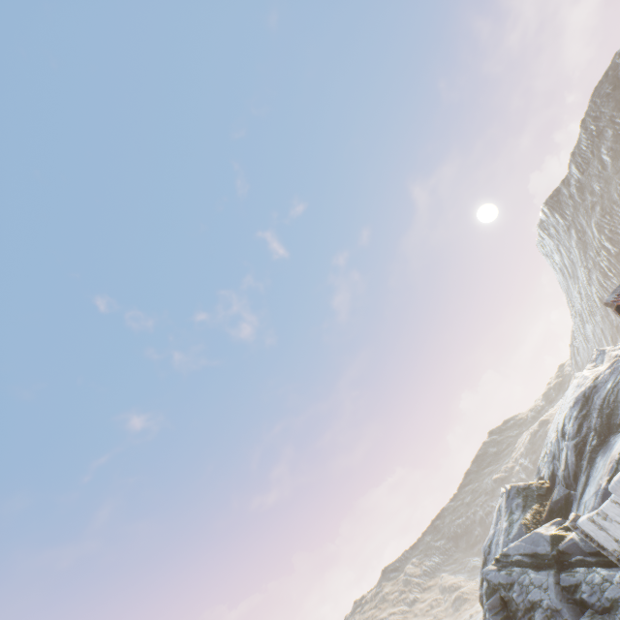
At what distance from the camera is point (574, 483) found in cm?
2181

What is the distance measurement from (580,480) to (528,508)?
13.9 feet

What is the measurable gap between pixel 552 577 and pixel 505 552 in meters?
3.27

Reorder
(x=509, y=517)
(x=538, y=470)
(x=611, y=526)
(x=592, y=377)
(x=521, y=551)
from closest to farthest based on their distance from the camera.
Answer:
(x=611, y=526) → (x=521, y=551) → (x=509, y=517) → (x=592, y=377) → (x=538, y=470)

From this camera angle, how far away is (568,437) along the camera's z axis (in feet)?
76.6

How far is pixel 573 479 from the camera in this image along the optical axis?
22.0 meters

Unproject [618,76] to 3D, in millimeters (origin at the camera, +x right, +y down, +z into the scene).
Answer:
(77137, -58488, 77500)

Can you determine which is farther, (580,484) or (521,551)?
(580,484)

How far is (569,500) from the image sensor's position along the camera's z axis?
2134cm

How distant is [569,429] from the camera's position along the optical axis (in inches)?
930

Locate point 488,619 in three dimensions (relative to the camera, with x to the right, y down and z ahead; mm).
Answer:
(11000, 19048, 19078)

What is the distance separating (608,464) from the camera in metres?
17.9

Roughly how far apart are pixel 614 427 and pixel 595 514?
11923mm

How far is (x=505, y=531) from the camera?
866 inches

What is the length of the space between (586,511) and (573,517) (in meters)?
5.73

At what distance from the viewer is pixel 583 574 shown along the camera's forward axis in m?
14.9

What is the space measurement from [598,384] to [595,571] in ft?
46.7

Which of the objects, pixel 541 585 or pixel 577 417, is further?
pixel 577 417

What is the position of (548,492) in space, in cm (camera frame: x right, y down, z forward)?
(1870, 1430, 2428)

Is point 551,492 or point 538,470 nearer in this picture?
point 551,492

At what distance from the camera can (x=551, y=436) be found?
27.0m

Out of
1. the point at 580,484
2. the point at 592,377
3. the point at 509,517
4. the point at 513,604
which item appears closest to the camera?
the point at 513,604

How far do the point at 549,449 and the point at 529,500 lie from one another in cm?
533
